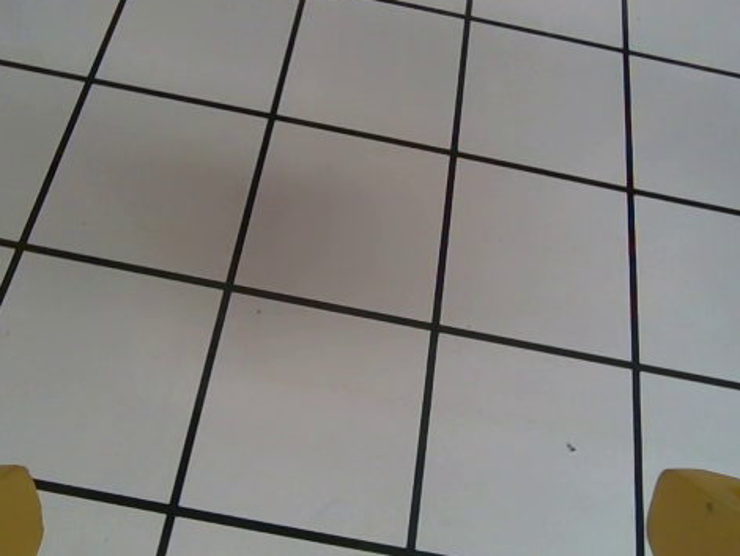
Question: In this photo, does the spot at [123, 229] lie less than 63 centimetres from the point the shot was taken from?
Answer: yes

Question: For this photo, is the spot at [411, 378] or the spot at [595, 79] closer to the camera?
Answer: Of the two, the spot at [411, 378] and the spot at [595, 79], the one nearest the camera is the spot at [411, 378].

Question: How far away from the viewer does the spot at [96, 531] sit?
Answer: The distance between the lens and the spot at [96, 531] is 24.3 centimetres.

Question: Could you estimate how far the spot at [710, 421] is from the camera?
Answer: The picture puts the spot at [710, 421] at a depth of 30.3 centimetres.

